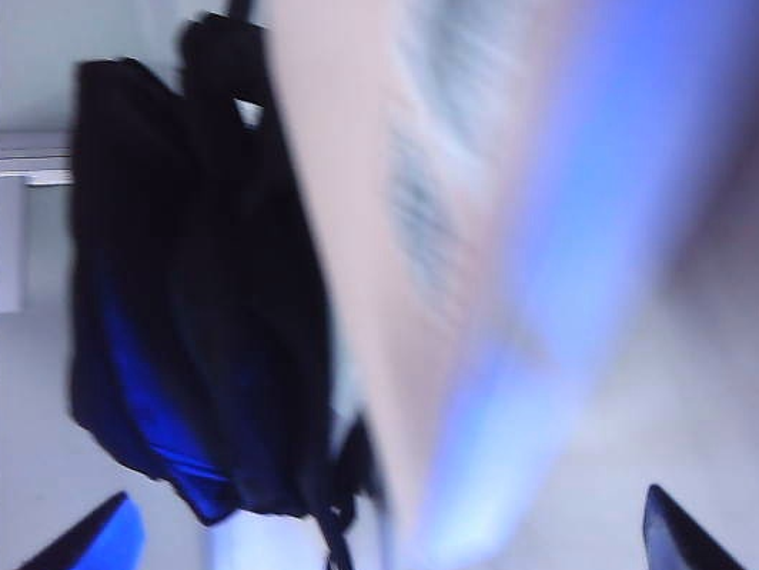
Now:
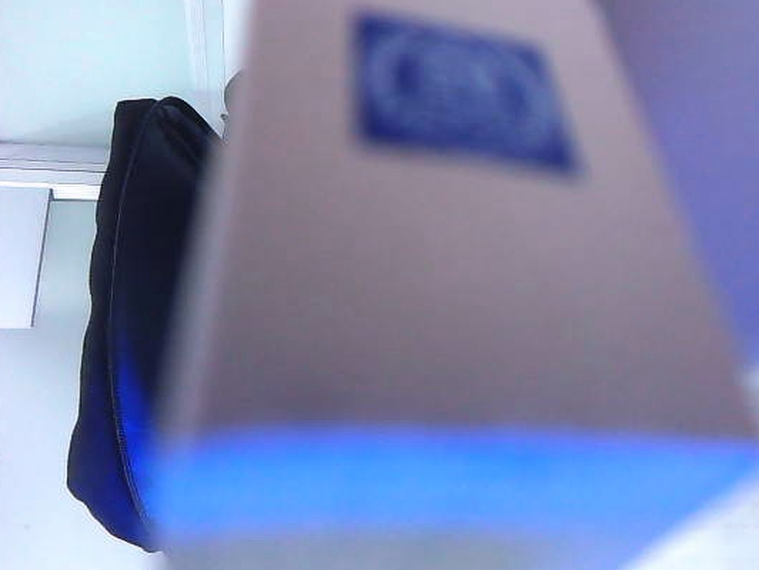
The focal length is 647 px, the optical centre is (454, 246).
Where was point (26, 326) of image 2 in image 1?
[16, 310]
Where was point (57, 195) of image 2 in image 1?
[33, 181]
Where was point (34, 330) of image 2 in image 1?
[24, 313]
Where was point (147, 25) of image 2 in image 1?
[101, 1]
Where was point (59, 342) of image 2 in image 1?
[51, 323]
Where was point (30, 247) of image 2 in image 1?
[12, 235]
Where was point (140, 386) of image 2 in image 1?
[129, 321]
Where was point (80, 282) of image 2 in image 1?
[65, 264]
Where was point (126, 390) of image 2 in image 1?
[116, 325]
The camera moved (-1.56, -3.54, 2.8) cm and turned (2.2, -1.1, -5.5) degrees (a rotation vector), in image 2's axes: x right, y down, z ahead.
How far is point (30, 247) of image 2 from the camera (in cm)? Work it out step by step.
Match in image 1: (12, 235)
Lens distortion: small
Corrected for the turn = (12, 235) rotated by (-2.2, 1.1, 5.5) degrees = (32, 219)
Shift in y = 219 - 247 = -28 px
Pixels from centre = 219 - 246 = -27 px
Depth = (focal length * move down - pixels from centre * move ahead) / shift = (647 * (-3.54) - (-27) * 2.8) / (-28) = (-2290.38 - (-75.6)) / (-28) = -2214.78 / (-28) = 79.1 cm
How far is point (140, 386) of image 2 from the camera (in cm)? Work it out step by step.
Match in image 1: (129, 321)
Lens distortion: small
Corrected for the turn = (129, 321) rotated by (-2.2, 1.1, 5.5) degrees = (136, 315)
Shift in y = 315 - 386 = -71 px
Pixels from centre = 315 - 246 = 69 px
Depth = (focal length * move down - pixels from centre * move ahead) / shift = (647 * (-3.54) - 69 * 2.8) / (-71) = (-2290.38 - 193.2) / (-71) = -2483.58 / (-71) = 35.0 cm
